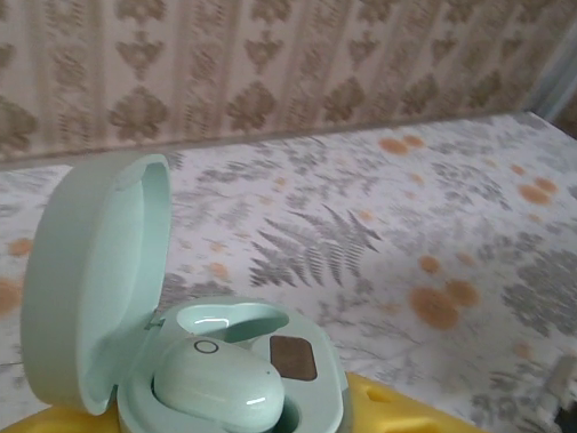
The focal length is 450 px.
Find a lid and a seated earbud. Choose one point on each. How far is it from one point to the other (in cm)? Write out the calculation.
Lid: pixel (74, 282), depth ~ 5.7 cm
Seated earbud: pixel (211, 379), depth ~ 6.6 cm
Difference in the image plane ~ 2.3 cm
Depth difference = 6.6 - 5.7 = 0.9 cm
Distance = sqrt(difference in the image plane**2 + depth difference**2) = sqrt(2.3**2 + 0.9**2) = 2.5 cm
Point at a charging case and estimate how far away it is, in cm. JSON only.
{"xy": [95, 336], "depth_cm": 8.0}
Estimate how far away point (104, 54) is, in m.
0.437
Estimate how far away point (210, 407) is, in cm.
6.4
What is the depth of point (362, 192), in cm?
50.2
